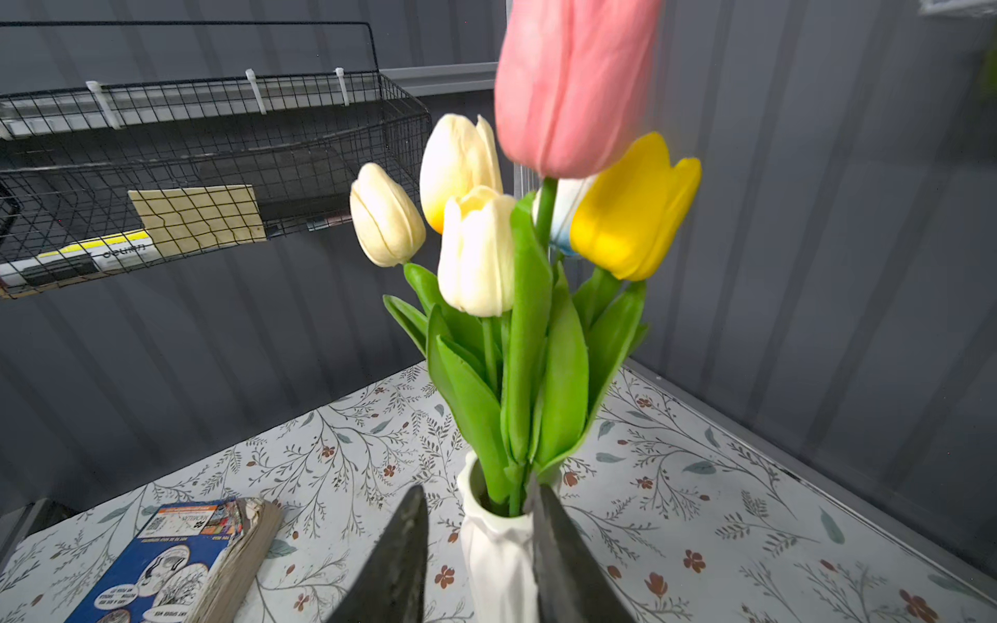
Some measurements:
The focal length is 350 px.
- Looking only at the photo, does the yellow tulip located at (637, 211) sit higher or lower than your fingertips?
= higher
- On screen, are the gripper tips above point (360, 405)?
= no
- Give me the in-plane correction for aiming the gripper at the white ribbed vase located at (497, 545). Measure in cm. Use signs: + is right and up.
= [+0.6, -8.1]
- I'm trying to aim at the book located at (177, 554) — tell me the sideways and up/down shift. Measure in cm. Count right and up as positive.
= [-27.5, -23.8]
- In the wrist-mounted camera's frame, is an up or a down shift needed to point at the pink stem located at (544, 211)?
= up
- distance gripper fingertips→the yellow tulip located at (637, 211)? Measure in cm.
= 9.4
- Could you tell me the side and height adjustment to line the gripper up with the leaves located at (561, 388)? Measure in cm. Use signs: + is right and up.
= [+2.9, +0.2]
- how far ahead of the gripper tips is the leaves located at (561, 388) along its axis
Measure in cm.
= 4.3
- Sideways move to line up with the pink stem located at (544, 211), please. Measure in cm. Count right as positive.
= +1.7
